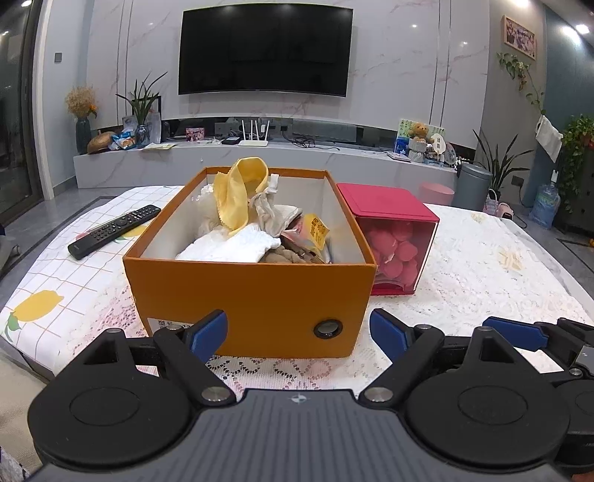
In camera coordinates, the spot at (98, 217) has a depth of 50.2 cm.
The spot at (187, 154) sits 171.4 cm from the camera.
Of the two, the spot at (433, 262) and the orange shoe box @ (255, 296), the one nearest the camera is the orange shoe box @ (255, 296).
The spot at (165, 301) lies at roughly 22.2 cm from the camera.
